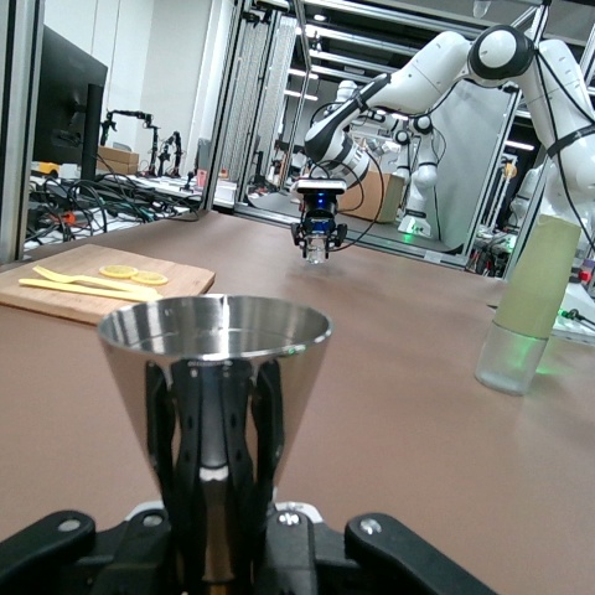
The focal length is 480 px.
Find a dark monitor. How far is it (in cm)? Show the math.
Pixel: (72, 74)
Endpoints: (64, 163), (75, 46)
Size in pixels = sqrt((75 - 64)**2 + (163 - 46)**2) = 118 px
Real size ~ 31.6 cm
Distance = focal length * real size / size in pixels = 480 * 31.6 / 118 = 128.5 cm
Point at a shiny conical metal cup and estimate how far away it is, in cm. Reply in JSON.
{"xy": [253, 329], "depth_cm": 11.4}
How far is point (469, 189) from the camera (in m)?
2.558
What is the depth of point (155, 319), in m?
0.111
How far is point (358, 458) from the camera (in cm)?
40.9
